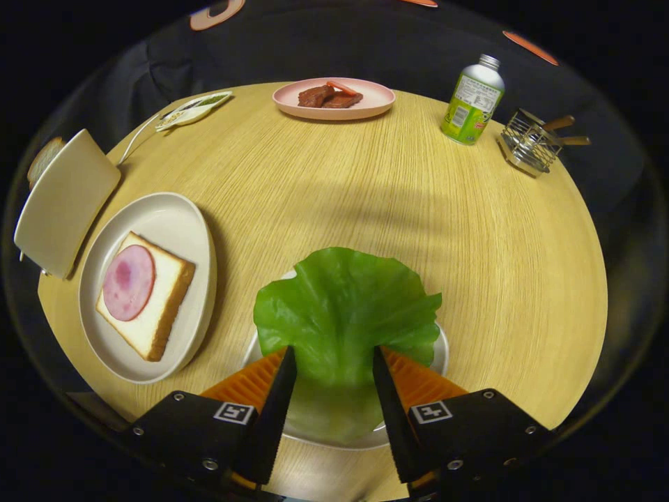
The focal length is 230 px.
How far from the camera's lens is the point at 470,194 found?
217mm

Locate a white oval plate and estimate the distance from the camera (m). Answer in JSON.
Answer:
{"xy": [180, 223], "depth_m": 0.191}

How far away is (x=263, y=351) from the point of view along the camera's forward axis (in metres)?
0.14

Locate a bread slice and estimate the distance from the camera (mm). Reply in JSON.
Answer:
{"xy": [166, 307], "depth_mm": 148}

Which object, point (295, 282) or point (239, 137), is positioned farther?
point (239, 137)

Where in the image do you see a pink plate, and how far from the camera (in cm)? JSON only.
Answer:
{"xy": [334, 99], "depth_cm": 28.6}

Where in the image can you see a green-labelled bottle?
[472,101]

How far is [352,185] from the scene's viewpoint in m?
0.22

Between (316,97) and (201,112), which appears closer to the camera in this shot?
(316,97)

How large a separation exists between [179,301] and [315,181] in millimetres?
185

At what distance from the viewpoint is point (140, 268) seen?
0.511ft

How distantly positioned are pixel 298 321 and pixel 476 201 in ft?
0.74

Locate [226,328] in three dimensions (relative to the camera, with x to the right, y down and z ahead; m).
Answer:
(-0.088, 0.071, 0.161)

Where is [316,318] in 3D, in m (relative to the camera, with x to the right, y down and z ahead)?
(-0.011, 0.048, 0.136)

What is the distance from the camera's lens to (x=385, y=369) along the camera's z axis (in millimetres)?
107

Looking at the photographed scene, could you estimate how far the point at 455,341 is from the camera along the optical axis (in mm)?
149

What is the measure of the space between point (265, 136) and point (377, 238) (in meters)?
0.23

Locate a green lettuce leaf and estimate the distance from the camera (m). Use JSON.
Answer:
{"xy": [343, 307], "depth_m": 0.139}

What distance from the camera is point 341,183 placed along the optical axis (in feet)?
0.73

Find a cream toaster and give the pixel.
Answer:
(66, 202)

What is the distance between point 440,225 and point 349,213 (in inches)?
3.41

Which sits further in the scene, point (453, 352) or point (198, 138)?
point (198, 138)

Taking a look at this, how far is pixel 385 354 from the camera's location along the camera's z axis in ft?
0.40
